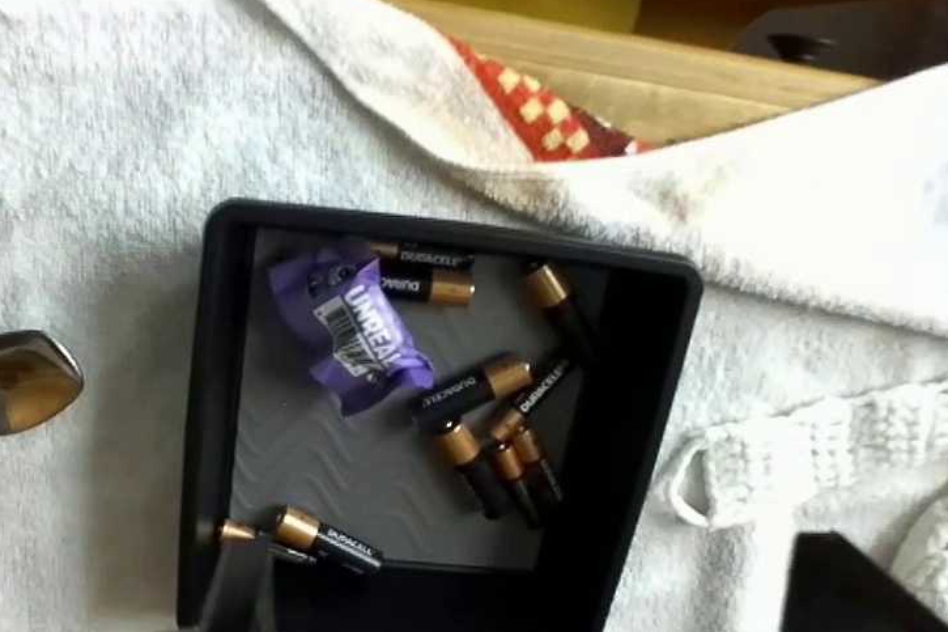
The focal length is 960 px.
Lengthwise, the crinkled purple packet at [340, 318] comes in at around 2.3 in.
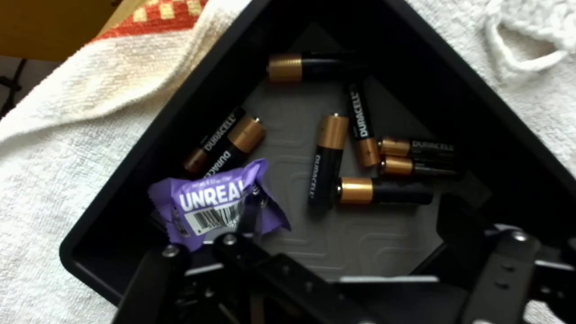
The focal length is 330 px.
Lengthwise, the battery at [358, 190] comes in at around 2.0 in.
